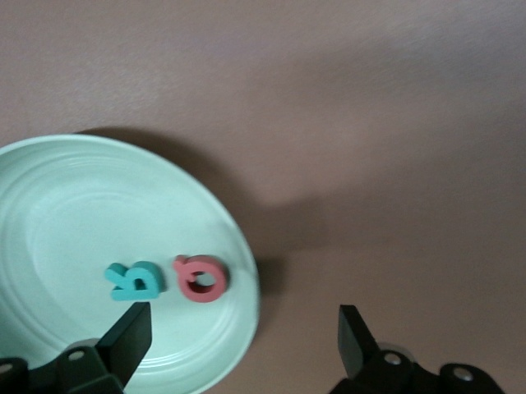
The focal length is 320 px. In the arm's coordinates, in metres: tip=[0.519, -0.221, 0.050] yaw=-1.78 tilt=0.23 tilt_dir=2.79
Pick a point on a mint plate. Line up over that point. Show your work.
Mint plate: pixel (57, 213)
Where the gripper would land: (250, 287)
Offset right in the image: about -0.126 m
Offset up in the image: about 0.040 m
Image right, in the arm's axes = (cos(yaw), sin(yaw)) = (cos(-1.78), sin(-1.78)) = (-0.208, -0.978)
Image up, in the arm's axes = (-sin(yaw), cos(yaw)) = (0.978, -0.208)
Move = offset right * image right + offset up * image up = -0.126 * (-0.208, -0.978) + 0.040 * (0.978, -0.208) = (0.065, 0.115) m
Target = tip + move = (0.519, -0.221) + (0.065, 0.115) = (0.584, -0.106) m
Distance to move = sqrt(0.065^2 + 0.115^2) = 0.132 m
Lined up before moving (within 0.02 m)? 0.132 >= 0.02, so no
